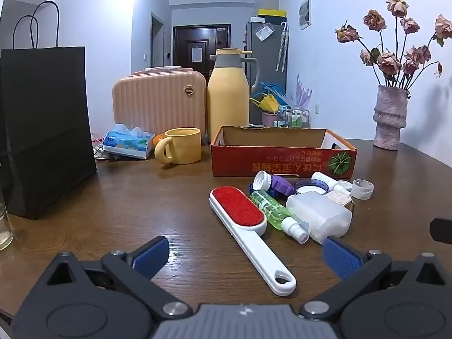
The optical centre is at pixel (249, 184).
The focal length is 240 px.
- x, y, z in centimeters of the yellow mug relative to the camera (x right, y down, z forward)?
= (-15.9, -8.8, 57.8)
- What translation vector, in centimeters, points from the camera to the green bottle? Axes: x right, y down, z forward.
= (4.6, 5.3, 34.1)
